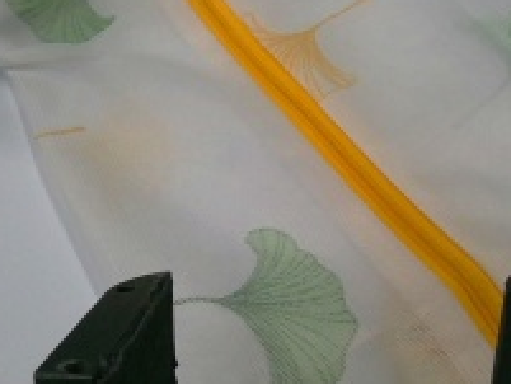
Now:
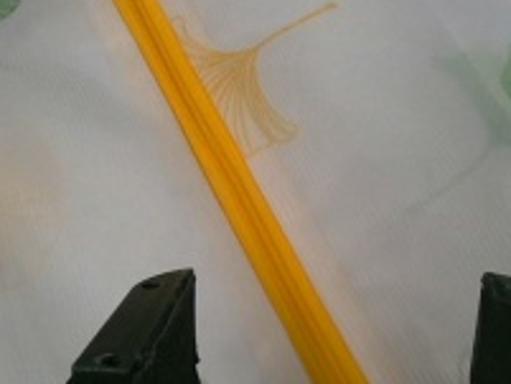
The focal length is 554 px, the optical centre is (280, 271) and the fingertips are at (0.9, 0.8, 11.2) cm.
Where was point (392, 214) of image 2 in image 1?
[442, 127]
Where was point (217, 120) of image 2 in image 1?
[290, 80]
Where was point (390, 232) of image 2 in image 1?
[442, 138]
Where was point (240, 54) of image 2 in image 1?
[301, 34]
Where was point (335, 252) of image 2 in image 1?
[402, 155]
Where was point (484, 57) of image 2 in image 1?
[492, 21]
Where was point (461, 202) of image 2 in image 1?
[494, 114]
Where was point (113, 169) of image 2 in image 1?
[209, 122]
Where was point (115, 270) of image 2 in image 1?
[223, 191]
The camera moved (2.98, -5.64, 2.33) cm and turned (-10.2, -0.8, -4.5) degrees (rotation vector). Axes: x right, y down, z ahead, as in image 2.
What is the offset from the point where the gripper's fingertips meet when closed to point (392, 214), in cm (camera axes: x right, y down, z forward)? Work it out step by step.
Match in image 1: (442, 127)
Lens distortion: small
Corrected for the turn = (442, 127) rotated by (10.2, 0.8, 4.5) degrees = (477, 29)
Shift in y = 29 - 214 = -185 px
Pixels from centre = 29 - 271 = -242 px
Depth = (focal length * move down - pixels from centre * move ahead) / shift = (554 * (-5.64) - (-242) * 2.33) / (-185) = (-3124.56 - (-563.86)) / (-185) = -2560.7 / (-185) = 13.8 cm
Right of the camera = (x - centre x) * depth / focal length = (392 - 280) * 13.8 / 554 = 2.8 cm
Down from the camera = (y - centre y) * depth / focal length = (214 - 271) * 13.8 / 554 = -1.4 cm
Offset = (right, down, depth) - fingertips = (2.8, -1.4, 13.8) - (0.9, 0.8, 11.2) = (1.9, -2.2, 2.6) cm
Would closing now pinch that exact spot? no
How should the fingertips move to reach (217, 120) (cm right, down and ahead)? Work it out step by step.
Match in image 1: (290, 80)
Lens distortion: small
Corrected for the turn = (290, 80) rotated by (10.2, 0.8, 4.5) degrees = (319, -37)
Shift in y = -37 - 120 = -157 px
Pixels from centre = -37 - 271 = -308 px
Depth = (focal length * move down - pixels from centre * move ahead) / shift = (554 * (-5.64) - (-308) * 2.33) / (-157) = (-3124.56 - (-717.64)) / (-157) = -2406.92 / (-157) = 15.3 cm
Right of the camera = (x - centre x) * depth / focal length = (217 - 280) * 15.3 / 554 = -1.7 cm
Down from the camera = (y - centre y) * depth / focal length = (120 - 271) * 15.3 / 554 = -4.2 cm
Offset = (right, down, depth) - fingertips = (-1.7, -4.2, 15.3) - (0.9, 0.8, 11.2) = (-2.6, -5.0, 4.1) cm
Would closing now pinch that exact spot? no
